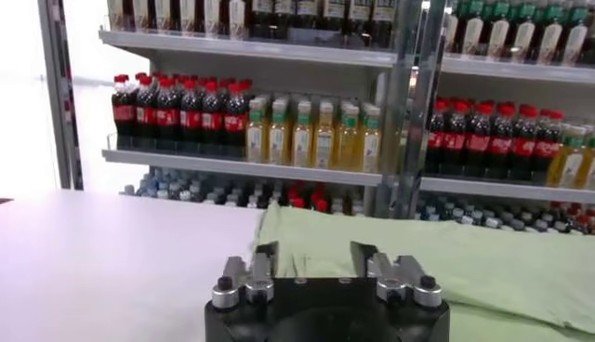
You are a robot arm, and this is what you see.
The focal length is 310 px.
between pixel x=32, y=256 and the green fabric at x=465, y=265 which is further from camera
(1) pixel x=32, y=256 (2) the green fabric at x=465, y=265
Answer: 2
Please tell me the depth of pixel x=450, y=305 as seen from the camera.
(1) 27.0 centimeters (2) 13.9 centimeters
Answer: 1
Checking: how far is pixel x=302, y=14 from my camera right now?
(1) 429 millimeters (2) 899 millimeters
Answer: 2
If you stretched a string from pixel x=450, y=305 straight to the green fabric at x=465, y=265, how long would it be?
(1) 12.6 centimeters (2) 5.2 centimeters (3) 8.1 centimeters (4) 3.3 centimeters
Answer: 3
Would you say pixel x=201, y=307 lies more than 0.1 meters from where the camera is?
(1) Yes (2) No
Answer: 1
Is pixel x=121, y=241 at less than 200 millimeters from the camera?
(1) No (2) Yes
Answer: 1
